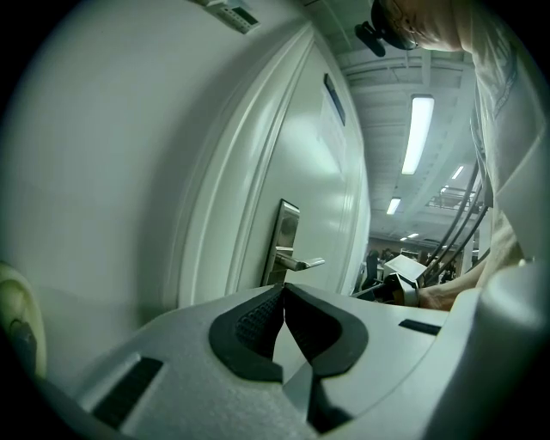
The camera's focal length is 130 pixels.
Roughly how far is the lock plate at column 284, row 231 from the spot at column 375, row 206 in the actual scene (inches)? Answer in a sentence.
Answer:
Between the lock plate at column 284, row 231 and the spot at column 375, row 206, the distance is 141.5 inches.
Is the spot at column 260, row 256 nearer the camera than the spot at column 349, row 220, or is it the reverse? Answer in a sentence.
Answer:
Of the two, the spot at column 260, row 256 and the spot at column 349, row 220, the one nearest the camera is the spot at column 260, row 256.
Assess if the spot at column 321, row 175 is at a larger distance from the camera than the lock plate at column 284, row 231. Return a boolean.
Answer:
True
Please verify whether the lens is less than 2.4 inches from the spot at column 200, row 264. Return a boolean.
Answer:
False
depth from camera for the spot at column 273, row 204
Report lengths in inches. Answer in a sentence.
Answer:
The spot at column 273, row 204 has a depth from the camera of 10.2 inches.
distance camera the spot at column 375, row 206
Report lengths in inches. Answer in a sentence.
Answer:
The camera sees the spot at column 375, row 206 at a depth of 111.7 inches.
